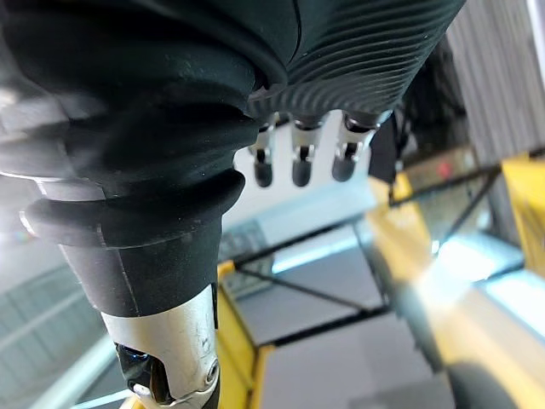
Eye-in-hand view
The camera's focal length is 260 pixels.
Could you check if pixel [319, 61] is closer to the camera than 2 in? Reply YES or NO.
NO.
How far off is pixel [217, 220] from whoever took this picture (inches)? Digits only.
3.0
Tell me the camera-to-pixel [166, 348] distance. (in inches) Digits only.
3.3
